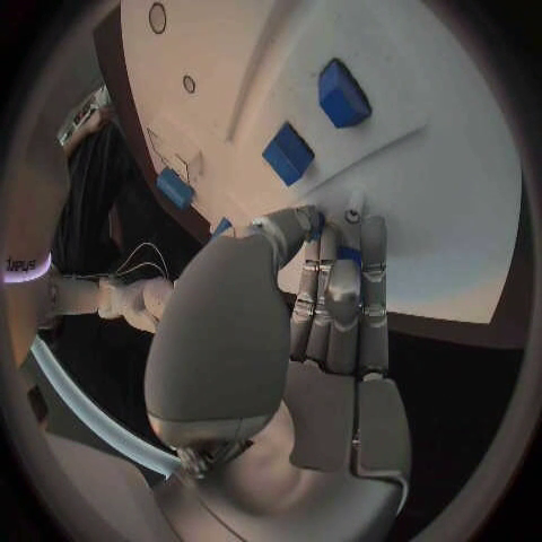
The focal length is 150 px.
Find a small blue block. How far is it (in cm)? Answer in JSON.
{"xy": [287, 153], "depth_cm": 6.9}
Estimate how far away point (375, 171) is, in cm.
6.5
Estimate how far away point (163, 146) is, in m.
0.126
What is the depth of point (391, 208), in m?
0.074
